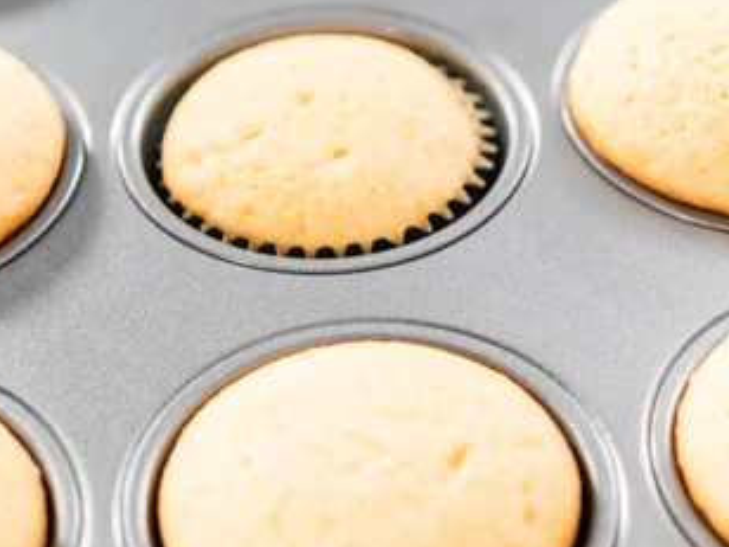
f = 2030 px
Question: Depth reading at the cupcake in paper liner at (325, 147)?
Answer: 36.9 centimetres

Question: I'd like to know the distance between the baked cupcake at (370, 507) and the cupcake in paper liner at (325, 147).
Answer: 8.0 centimetres

